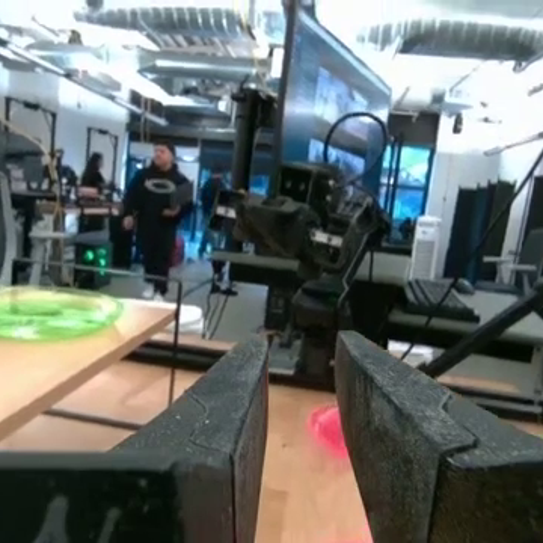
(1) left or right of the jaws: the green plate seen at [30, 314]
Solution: left
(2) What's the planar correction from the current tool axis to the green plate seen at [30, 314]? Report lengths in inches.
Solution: 8.7 to the left, 5.1 down
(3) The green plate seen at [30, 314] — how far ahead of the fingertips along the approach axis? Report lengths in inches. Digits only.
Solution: 12.2
